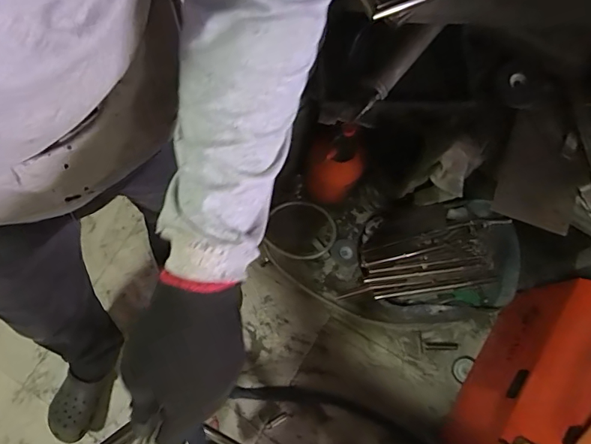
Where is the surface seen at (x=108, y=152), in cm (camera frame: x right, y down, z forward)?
(-16.4, -6.1, 39.6)

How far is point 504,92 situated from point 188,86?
928 mm

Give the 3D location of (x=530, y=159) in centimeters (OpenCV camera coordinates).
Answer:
(48.4, -12.7, 102.9)

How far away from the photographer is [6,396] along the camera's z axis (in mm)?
1188

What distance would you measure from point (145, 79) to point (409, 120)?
768 millimetres

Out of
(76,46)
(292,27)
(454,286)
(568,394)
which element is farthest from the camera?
(454,286)

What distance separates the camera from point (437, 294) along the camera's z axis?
1.14 meters

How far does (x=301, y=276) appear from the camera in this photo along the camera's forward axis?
4.351 feet

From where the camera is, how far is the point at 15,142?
0.951ft

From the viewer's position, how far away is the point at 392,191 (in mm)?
1144

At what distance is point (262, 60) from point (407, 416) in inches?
44.72

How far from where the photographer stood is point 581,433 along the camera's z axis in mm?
899

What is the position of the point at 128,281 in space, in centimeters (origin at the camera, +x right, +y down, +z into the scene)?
(-47.8, 17.0, 128.1)

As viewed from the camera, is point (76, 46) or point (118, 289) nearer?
point (76, 46)

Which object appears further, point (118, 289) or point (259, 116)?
point (118, 289)

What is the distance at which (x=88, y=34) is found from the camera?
0.888ft

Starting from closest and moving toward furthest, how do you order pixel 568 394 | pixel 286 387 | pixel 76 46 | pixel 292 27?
pixel 76 46 → pixel 292 27 → pixel 568 394 → pixel 286 387

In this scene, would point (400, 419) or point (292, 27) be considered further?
point (400, 419)

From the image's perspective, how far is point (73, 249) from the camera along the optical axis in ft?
2.16

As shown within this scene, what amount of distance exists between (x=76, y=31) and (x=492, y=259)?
113.0 centimetres

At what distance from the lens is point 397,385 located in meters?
1.25

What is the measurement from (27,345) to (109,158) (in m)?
1.08

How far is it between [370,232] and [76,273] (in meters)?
0.70
